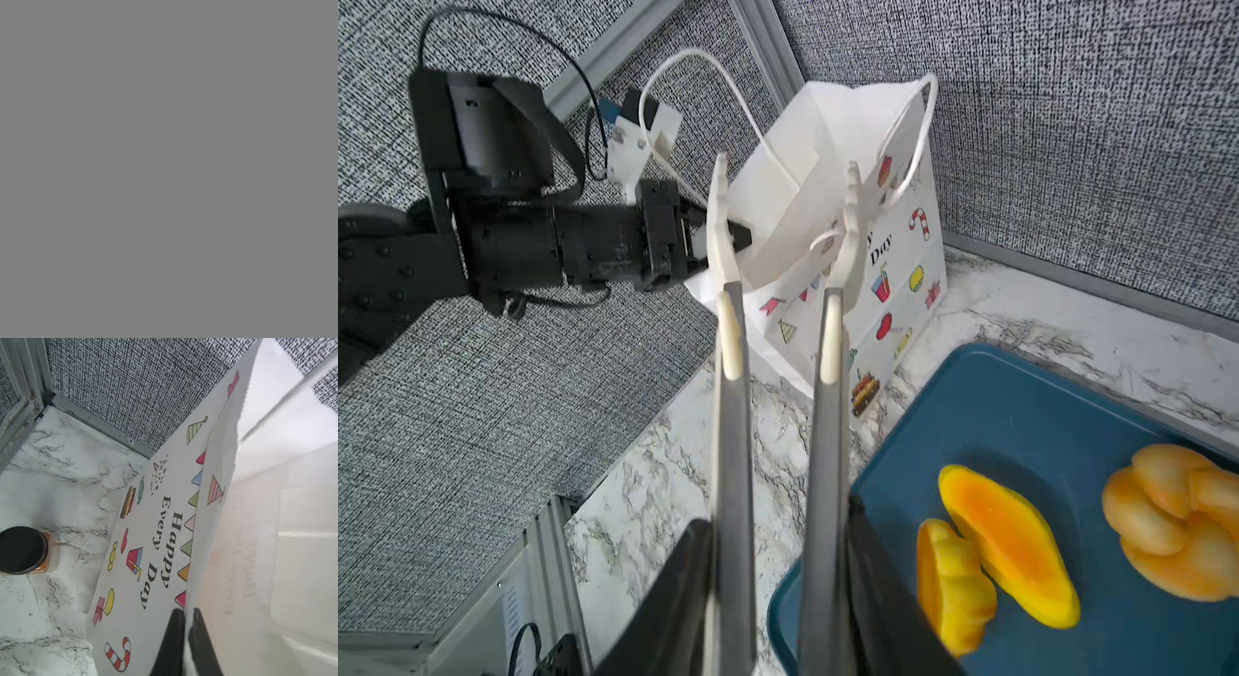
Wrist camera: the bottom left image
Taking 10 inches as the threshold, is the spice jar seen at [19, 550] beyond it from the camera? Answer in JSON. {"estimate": false}
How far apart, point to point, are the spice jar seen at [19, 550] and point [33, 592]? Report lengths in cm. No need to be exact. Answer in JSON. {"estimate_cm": 11}
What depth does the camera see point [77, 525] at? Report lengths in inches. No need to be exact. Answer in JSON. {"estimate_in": 12}
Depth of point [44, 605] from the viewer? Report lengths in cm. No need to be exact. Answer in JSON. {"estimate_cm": 27}
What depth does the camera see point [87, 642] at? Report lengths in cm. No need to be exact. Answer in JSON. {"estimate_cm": 28}
